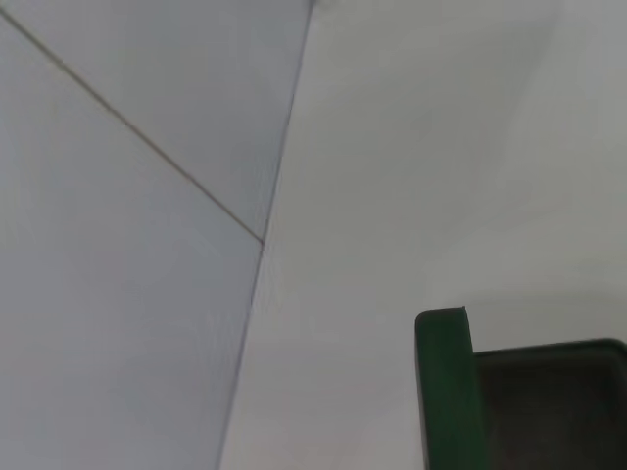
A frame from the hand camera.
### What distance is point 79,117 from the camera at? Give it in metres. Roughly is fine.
0.40

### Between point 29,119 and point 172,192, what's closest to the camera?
point 29,119

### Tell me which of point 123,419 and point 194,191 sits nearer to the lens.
point 123,419

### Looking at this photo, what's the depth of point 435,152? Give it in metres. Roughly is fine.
0.53

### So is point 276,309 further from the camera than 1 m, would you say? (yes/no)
No.

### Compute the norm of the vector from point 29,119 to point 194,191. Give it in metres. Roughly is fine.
0.14

